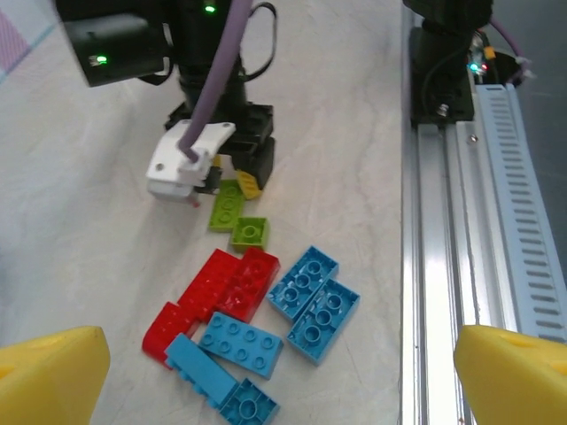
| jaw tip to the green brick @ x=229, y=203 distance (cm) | 29.7 |
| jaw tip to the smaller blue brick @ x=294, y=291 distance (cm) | 21.0 |
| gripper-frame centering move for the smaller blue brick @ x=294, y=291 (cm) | right by 1.3, down by 11.9 |
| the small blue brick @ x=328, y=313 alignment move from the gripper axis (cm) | right by 4.0, down by 12.6 |
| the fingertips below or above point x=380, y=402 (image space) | above |
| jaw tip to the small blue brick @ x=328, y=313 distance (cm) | 20.1 |
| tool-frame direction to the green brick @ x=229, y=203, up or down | down |
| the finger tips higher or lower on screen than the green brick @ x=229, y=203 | lower |
